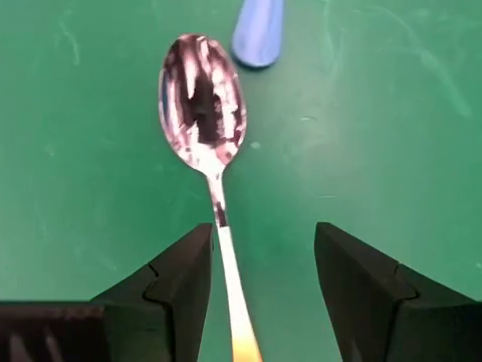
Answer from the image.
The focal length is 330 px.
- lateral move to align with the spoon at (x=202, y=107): 2 centimetres left
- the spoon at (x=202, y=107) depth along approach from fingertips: 4 centimetres
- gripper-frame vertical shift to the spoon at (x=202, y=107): 4 centimetres up
